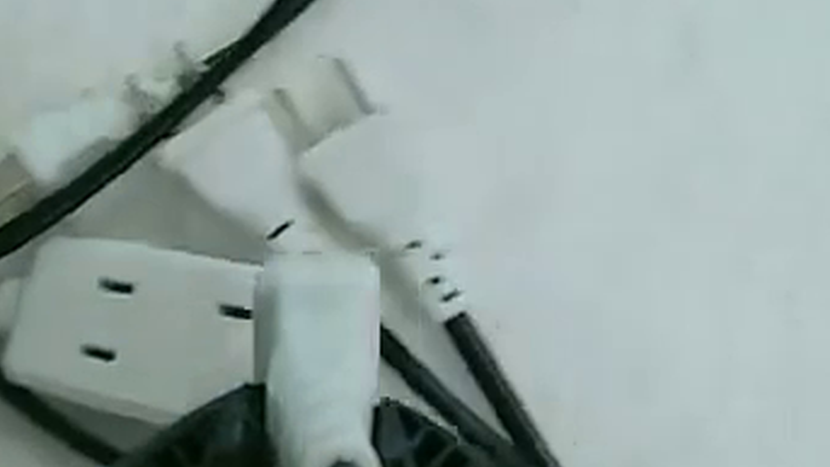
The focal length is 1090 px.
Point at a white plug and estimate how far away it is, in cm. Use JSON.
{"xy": [320, 344], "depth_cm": 12.6}
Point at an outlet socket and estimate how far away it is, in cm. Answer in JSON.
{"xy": [129, 330], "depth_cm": 18.1}
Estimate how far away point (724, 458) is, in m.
0.19
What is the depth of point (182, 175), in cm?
19.2
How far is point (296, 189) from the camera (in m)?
0.20
